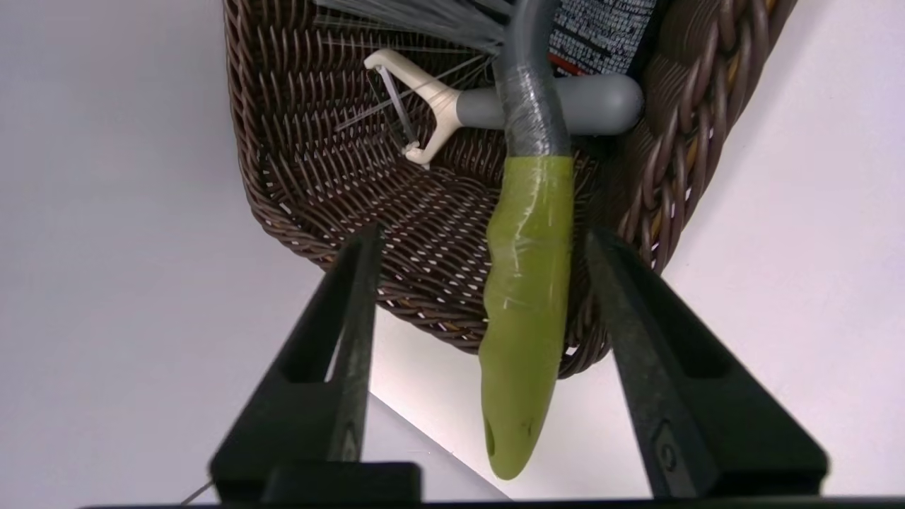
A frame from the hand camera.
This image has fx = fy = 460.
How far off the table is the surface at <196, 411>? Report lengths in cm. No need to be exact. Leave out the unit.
15
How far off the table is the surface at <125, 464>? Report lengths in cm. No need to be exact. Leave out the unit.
19
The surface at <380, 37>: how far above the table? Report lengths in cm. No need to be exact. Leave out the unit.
3
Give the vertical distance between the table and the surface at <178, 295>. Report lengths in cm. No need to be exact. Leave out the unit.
14
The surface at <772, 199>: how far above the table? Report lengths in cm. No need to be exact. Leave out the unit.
0
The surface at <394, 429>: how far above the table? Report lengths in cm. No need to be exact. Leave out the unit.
2
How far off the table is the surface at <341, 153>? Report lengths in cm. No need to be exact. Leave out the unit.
7
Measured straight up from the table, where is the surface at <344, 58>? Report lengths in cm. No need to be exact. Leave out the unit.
5
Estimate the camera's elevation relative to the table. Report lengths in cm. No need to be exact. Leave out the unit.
24
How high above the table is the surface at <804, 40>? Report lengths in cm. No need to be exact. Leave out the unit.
0
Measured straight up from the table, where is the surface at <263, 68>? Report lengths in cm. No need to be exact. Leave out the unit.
10
